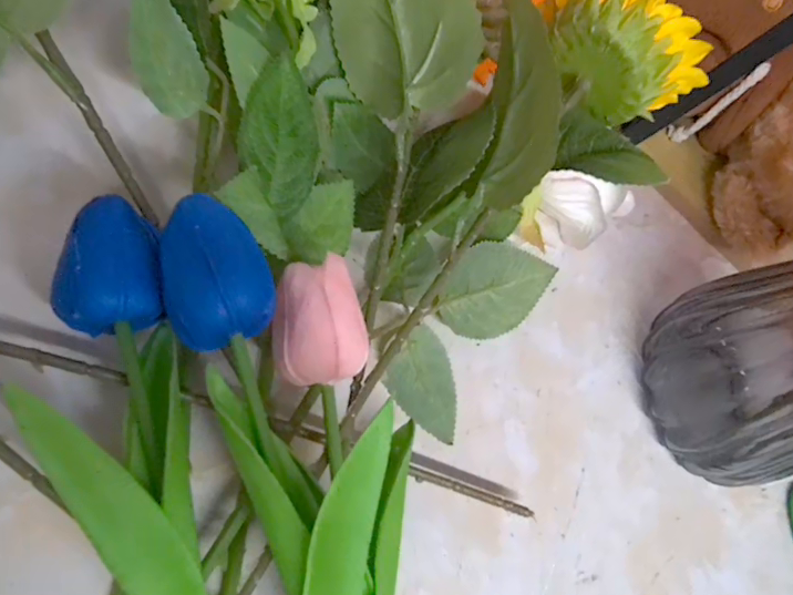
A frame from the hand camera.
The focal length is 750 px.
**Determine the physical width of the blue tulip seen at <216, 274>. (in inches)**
About 1.3 inches.

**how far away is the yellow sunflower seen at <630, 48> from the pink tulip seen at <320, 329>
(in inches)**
About 7.9 inches.

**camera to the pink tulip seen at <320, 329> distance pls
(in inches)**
About 10.0 inches.

